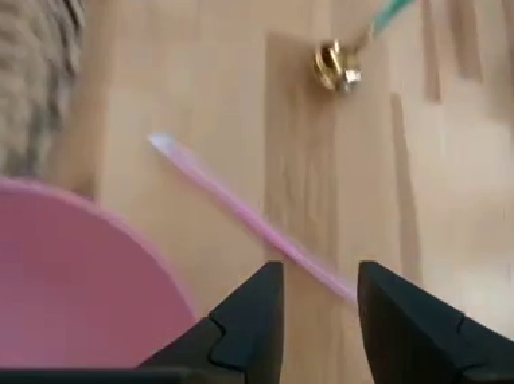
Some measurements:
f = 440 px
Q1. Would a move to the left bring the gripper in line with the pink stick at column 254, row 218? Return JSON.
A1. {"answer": true}

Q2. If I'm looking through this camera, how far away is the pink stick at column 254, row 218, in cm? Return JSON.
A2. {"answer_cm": 23.8}

